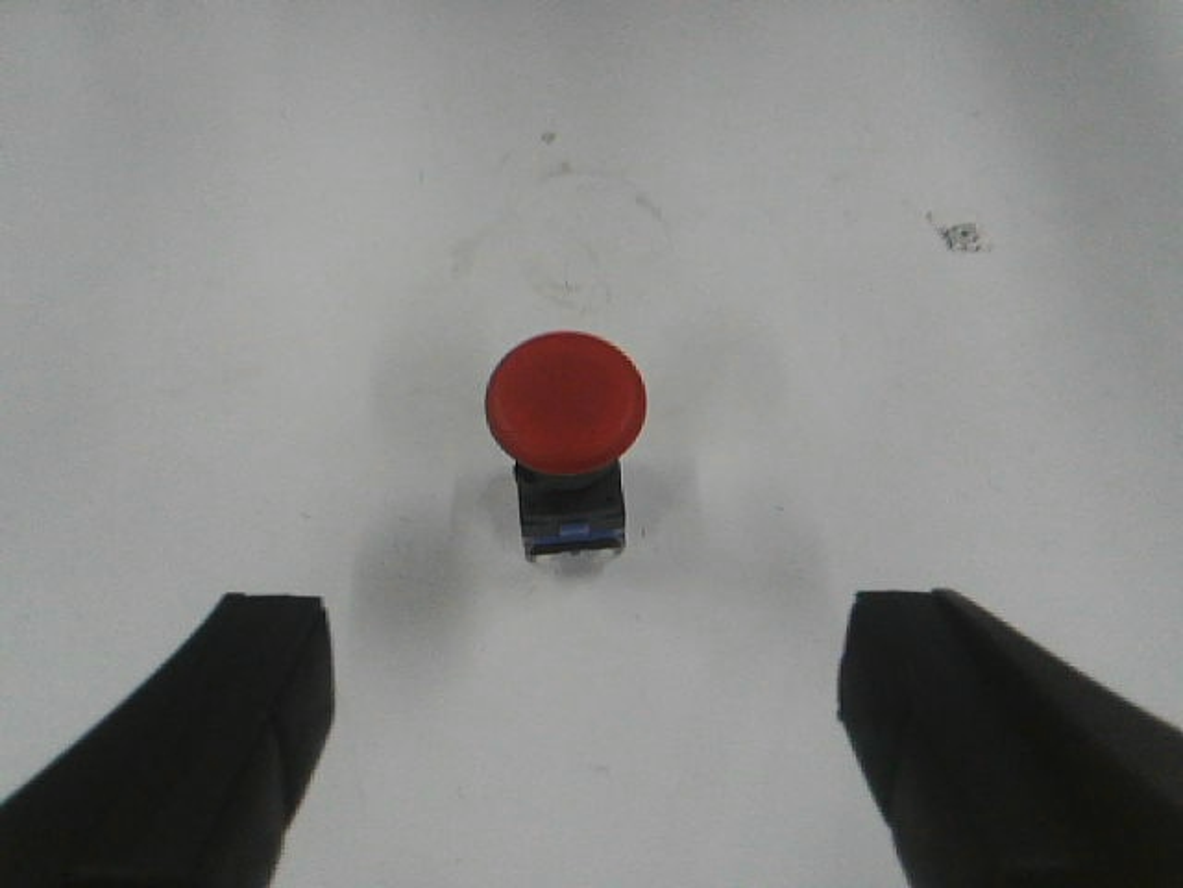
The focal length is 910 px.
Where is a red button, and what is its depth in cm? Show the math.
Pixel: (564, 398)
Endpoints: (487, 403), (646, 403)
Span in the image = 646 - 487 = 159 px
Real span ≈ 3.6 cm
Distance from the camera = focal length * real span / span in the image = 910 * 3.6 / 159 = 20.6 cm
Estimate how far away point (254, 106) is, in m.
0.368
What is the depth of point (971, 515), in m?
0.281
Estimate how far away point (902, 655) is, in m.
0.100
